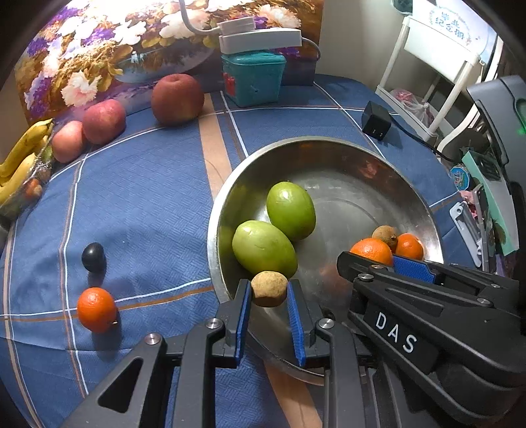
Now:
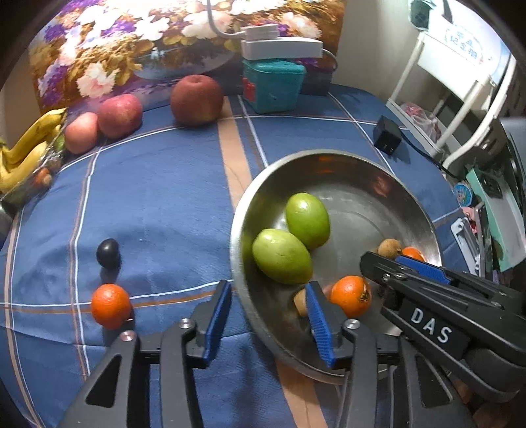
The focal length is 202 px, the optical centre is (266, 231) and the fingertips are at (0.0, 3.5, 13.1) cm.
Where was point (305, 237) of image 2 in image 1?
[288, 228]
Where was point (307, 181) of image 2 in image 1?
[290, 171]
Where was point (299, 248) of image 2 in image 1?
[281, 240]
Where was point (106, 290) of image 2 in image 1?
[90, 294]
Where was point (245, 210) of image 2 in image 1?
[222, 203]
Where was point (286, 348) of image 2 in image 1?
[270, 348]
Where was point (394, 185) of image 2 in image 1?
[385, 170]
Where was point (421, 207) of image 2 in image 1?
[416, 192]
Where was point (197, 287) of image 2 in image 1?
[178, 287]
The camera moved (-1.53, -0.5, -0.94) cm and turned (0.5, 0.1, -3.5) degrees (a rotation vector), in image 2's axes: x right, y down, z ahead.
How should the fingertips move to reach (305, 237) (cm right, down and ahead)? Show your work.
Match in image 1: (288, 228)
Lens distortion: small
Without the rotation = (288, 228) rotated by (-0.5, -0.1, 3.5) degrees = (288, 231)
Disparity in x = 288 - 305 = -17 px
Pixels from centre = 288 - 266 = 22 px
Depth = (focal length * move right - pixels from centre * move ahead) / disparity = (202 * (-1.53) - 22 * (-0.94)) / (-17) = (-309.06 - (-20.68)) / (-17) = -288.38 / (-17) = 17.0 cm
Right of the camera = (x - centre x) * depth / focal length = (305 - 266) * 17.0 / 202 = 3.3 cm
Down from the camera = (y - centre y) * depth / focal length = (237 - 231) * 17.0 / 202 = 0.5 cm
Offset = (right, down, depth) - fingertips = (3.3, 0.5, 17.0) - (0.0, 3.5, 13.1) = (3.3, -3.0, 3.9) cm
Would closing now pinch that exact spot? no
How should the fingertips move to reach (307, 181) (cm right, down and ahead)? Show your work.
Match in image 1: (290, 171)
Lens distortion: small
Without the rotation = (290, 171) rotated by (-0.5, -0.1, 3.5) degrees = (293, 174)
Disparity in x = 293 - 307 = -14 px
Pixels from centre = 293 - 266 = 27 px
Depth = (focal length * move right - pixels from centre * move ahead) / disparity = (202 * (-1.53) - 27 * (-0.94)) / (-14) = (-309.06 - (-25.38)) / (-14) = -283.68 / (-14) = 20.3 cm
Right of the camera: about 4.3 cm
Down from the camera: about -5.2 cm
Offset = (right, down, depth) - fingertips = (4.3, -5.2, 20.3) - (0.0, 3.5, 13.1) = (4.3, -8.7, 7.2) cm
Would closing now pinch that exact spot? no
